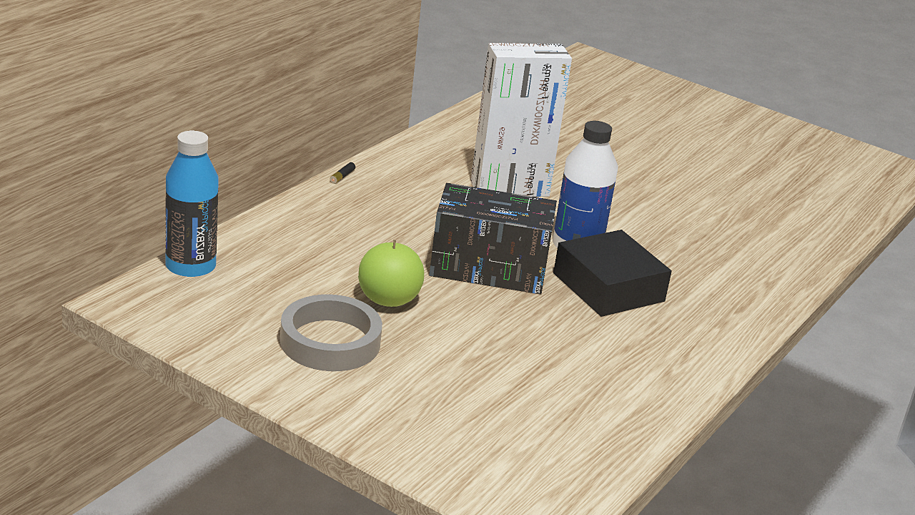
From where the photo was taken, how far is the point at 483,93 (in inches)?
64.74

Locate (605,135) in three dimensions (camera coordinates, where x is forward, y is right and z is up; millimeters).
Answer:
(1527, 161, 132)

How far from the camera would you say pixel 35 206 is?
173.7 centimetres

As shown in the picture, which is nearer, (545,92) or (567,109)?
(545,92)

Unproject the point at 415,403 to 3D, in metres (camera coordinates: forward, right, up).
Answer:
(1.316, -0.039, -0.136)

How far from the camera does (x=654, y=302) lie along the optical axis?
1513mm

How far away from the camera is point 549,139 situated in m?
1.66

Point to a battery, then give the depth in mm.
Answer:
(342, 172), 1675 mm

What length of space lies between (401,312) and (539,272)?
15.6 cm

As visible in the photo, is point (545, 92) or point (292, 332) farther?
point (545, 92)

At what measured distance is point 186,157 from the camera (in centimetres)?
140.4

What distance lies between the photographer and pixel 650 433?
1.32 metres

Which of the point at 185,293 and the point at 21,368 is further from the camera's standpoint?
the point at 21,368

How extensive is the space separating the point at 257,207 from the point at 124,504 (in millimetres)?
676

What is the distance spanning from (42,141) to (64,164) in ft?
0.18

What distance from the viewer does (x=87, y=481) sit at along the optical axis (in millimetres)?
2033

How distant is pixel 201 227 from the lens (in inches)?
56.45

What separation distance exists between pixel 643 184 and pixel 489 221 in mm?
354
